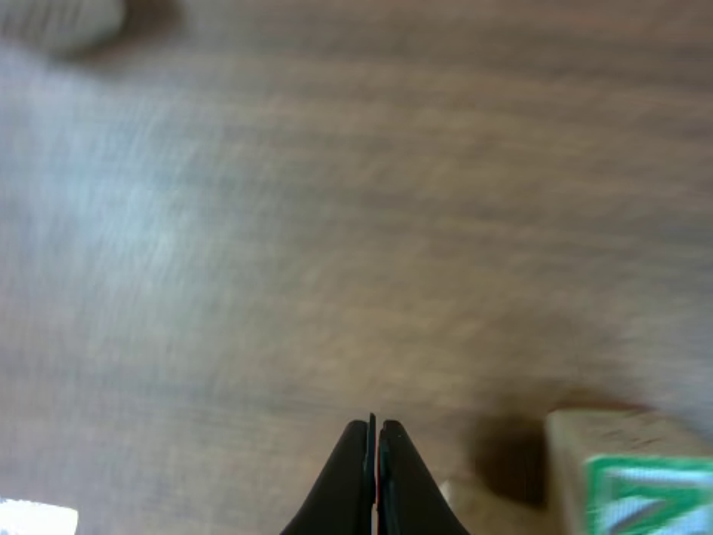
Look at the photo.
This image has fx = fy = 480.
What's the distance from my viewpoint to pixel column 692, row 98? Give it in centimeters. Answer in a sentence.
Measured from the camera, pixel column 692, row 98 is 12.1 cm away.
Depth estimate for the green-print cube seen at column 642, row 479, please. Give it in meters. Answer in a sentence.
The green-print cube seen at column 642, row 479 sits 0.097 m from the camera.
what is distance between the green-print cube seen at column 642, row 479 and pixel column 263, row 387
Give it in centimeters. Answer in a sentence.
The segment joining the green-print cube seen at column 642, row 479 and pixel column 263, row 387 has a length of 9.6 cm.
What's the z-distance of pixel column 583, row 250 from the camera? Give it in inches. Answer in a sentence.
From where the picture was taken, pixel column 583, row 250 is about 5.0 in away.
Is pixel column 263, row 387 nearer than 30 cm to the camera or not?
yes
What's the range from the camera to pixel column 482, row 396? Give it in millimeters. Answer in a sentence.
The range from the camera to pixel column 482, row 396 is 131 mm.
